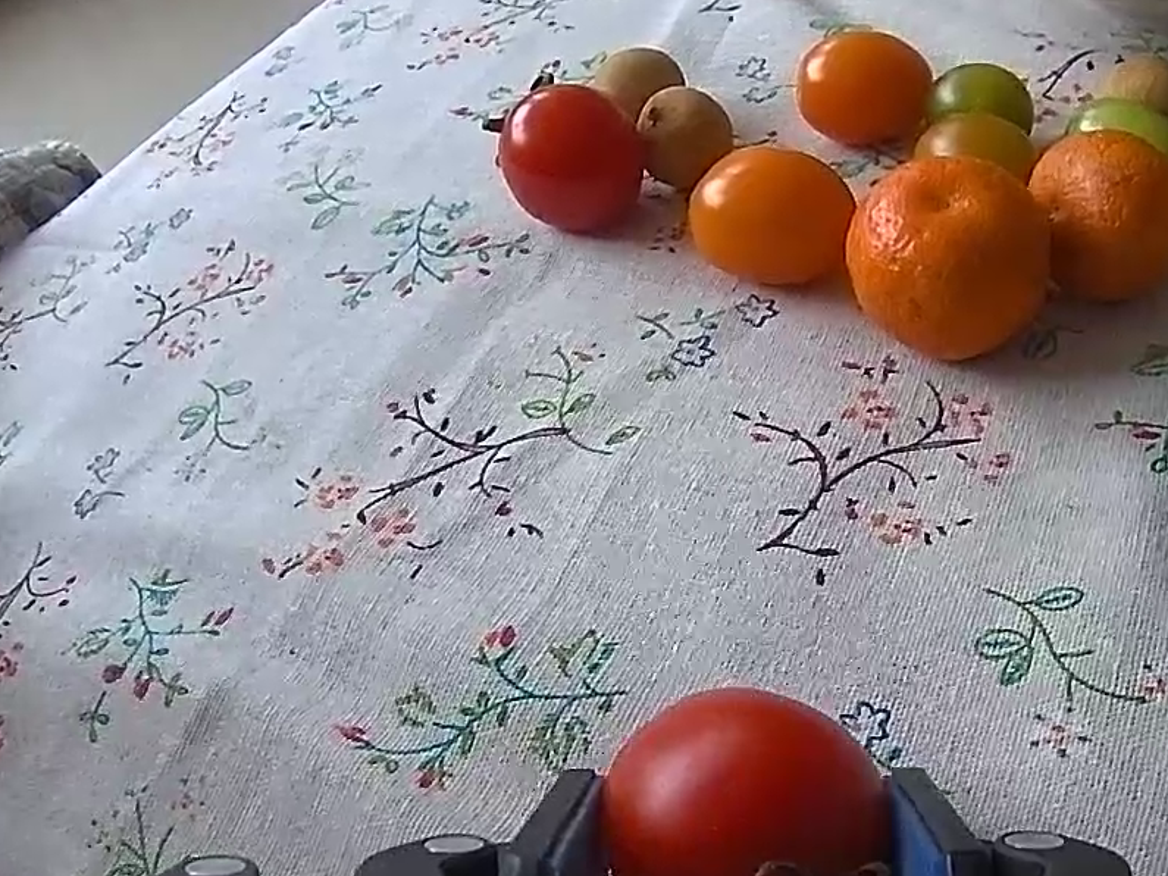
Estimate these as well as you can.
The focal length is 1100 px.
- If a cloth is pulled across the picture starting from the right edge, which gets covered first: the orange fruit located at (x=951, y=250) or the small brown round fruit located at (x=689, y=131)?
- the orange fruit
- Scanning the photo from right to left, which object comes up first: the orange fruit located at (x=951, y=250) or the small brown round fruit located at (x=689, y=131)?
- the orange fruit
